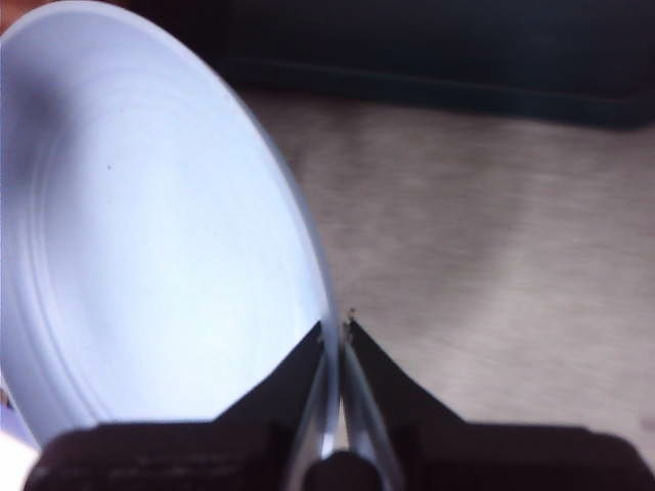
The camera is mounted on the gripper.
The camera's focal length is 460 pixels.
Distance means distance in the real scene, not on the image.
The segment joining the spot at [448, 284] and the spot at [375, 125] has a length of 81 millimeters.
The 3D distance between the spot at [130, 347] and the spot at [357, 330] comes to 124 millimeters.
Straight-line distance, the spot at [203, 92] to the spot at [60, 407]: 158 millimeters.
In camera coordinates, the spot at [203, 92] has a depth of 137 millimeters.
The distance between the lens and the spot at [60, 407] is 205 millimeters.
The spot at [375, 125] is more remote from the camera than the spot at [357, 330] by 95 millimeters.
